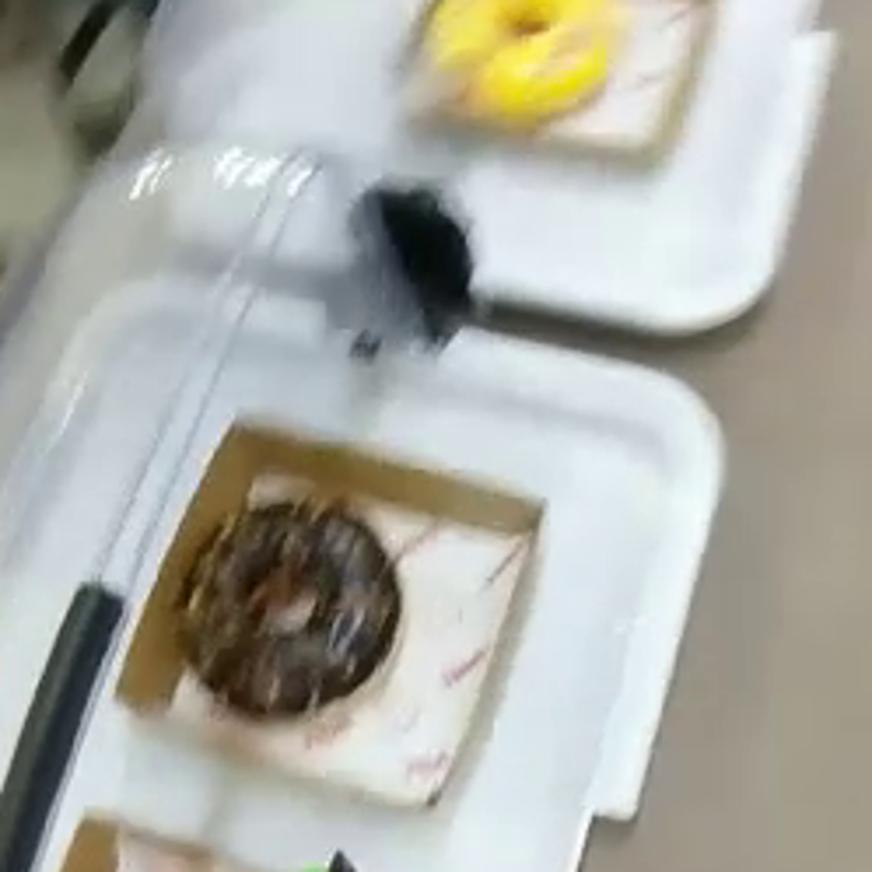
Prompt: To tow the white tray at <611, 443> closer to the centre of the photo, which side of it should the rope be tied to, left or right?
A) left B) right
Response: A) left

Prompt: If you stood in front of the camera, facing it, which way, left or right, would you turn your head to look straight at the white tray at <611, 443>?
A) right B) left
Response: B) left

